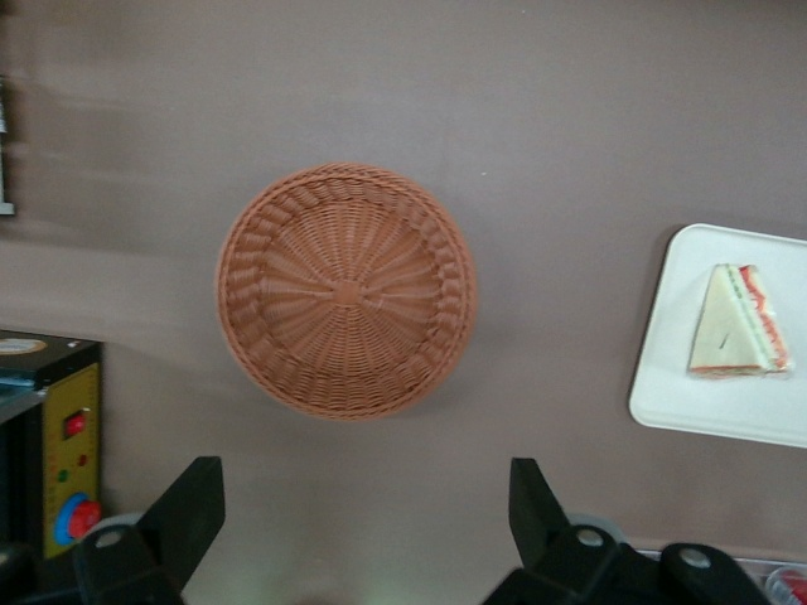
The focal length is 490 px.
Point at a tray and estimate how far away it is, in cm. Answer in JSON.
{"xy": [758, 409], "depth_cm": 64.9}
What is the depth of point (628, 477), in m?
0.666
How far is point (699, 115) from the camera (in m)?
0.576
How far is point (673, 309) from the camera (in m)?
0.619
